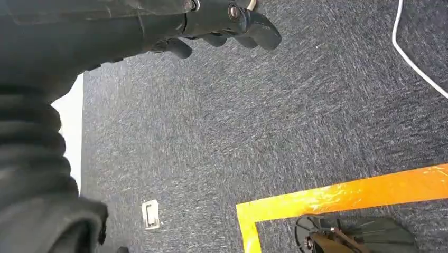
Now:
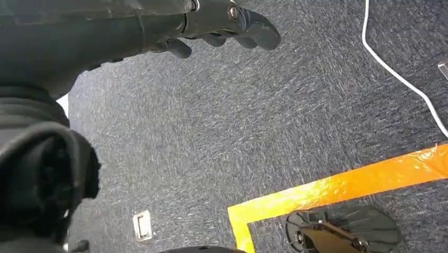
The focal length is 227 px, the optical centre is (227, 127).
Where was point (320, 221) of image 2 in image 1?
[332, 229]
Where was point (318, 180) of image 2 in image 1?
[332, 185]
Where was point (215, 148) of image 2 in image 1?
[227, 144]
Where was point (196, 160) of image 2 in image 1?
[207, 154]
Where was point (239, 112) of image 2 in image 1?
[253, 108]
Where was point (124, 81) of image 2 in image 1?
[138, 70]
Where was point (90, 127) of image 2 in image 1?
[102, 113]
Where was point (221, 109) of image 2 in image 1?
[234, 104]
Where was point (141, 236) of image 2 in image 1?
[149, 224]
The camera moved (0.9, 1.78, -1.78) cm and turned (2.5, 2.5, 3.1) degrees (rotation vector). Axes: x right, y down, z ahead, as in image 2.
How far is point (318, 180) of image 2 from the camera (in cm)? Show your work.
Same point in image 1: (332, 185)
Lens distortion: small
Corrected for the turn = (332, 185) rotated by (-2.5, -2.5, -3.1) degrees = (325, 189)
Shift in y = 189 − 180 = 9 px, too small to triangulate
Estimated depth ≈ 55.9 cm
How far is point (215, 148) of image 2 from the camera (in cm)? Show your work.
Same point in image 1: (227, 144)
Lens distortion: small
Corrected for the turn = (227, 144) rotated by (-2.5, -2.5, -3.1) degrees = (218, 154)
Shift in y = 154 − 148 = 6 px, too small to triangulate
Estimated depth ≈ 76.6 cm
